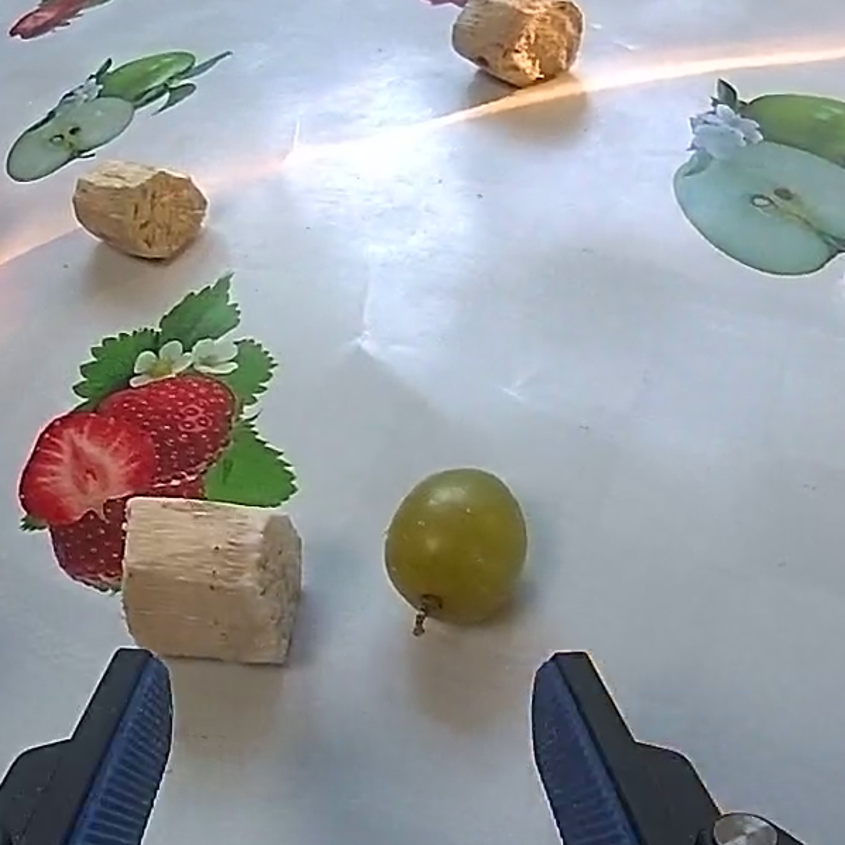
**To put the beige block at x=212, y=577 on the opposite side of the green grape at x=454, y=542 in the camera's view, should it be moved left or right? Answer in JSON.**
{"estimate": "right"}

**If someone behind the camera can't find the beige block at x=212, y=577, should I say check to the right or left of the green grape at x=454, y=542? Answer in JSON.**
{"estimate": "left"}

